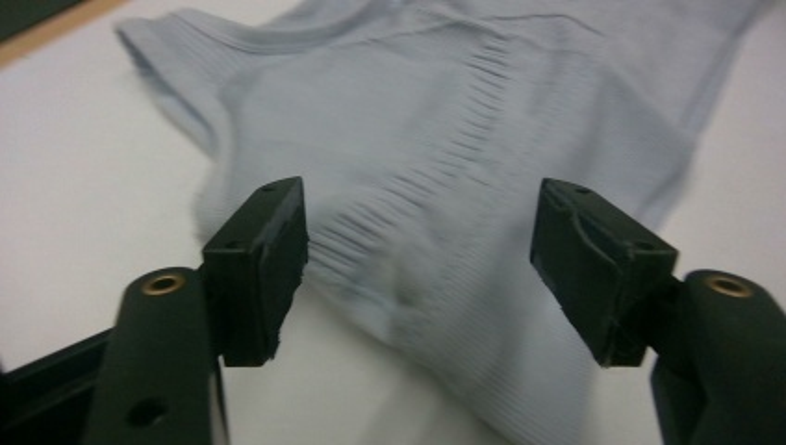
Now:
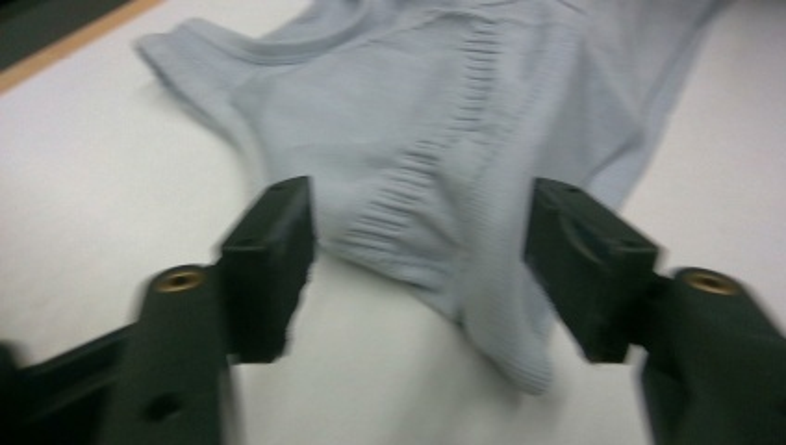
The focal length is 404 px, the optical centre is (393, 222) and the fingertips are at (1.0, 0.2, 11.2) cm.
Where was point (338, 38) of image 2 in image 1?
[336, 28]
